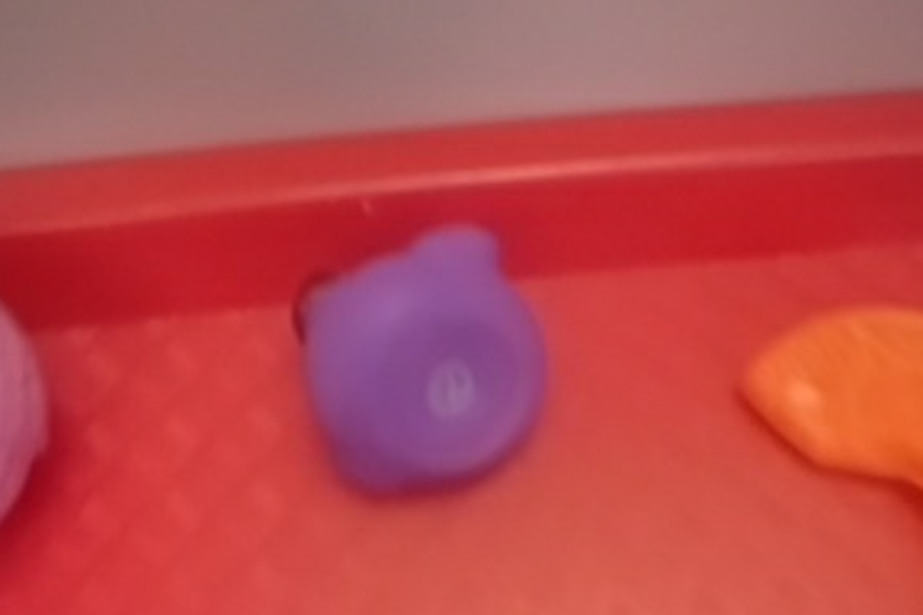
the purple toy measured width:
3.1 cm
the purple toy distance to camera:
13.4 cm
